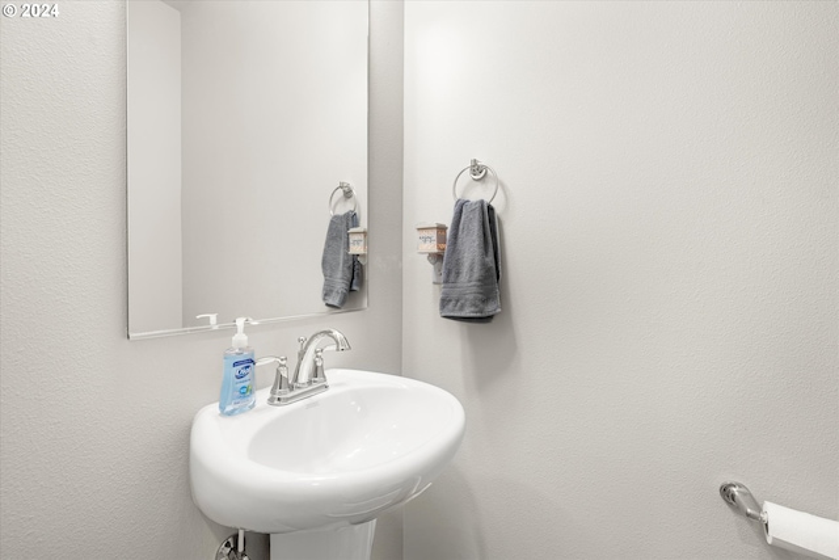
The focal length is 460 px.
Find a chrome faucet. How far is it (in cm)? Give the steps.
Pixel: (306, 370)
Endpoints: (275, 404), (337, 331)
Apparent size = √((337 − 275)² + (404 − 331)²) = 96 px
True size ≈ 20.0 cm
Distance from the camera = focal length × true size / apparent size = 460 × 20.0 / 96 = 95.8 cm
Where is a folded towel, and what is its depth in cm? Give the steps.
Pixel: (471, 262)
Endpoints: (468, 318), (475, 201)
Apparent size = √((475 − 468)² + (318 − 201)²) = 117 px
True size ≈ 28.6 cm
Distance from the camera = focal length × true size / apparent size = 460 × 28.6 / 117 = 112.4 cm
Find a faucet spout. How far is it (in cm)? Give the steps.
Pixel: (310, 356)
Endpoints: (291, 383), (337, 331)
Apparent size = √((337 − 291)² + (383 − 331)²) = 69 px
True size ≈ 14.6 cm
Distance from the camera = focal length × true size / apparent size = 460 × 14.6 / 69 = 97.3 cm
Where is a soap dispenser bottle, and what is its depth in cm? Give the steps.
Pixel: (237, 374)
Endpoints: (235, 413), (243, 318)
Apparent size = √((243 − 235)² + (413 − 318)²) = 95 px
True size ≈ 17.4 cm
Distance from the camera = focal length × true size / apparent size = 460 × 17.4 / 95 = 84.3 cm
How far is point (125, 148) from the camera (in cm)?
73.6
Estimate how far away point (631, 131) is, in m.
1.02
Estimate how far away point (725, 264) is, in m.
0.94
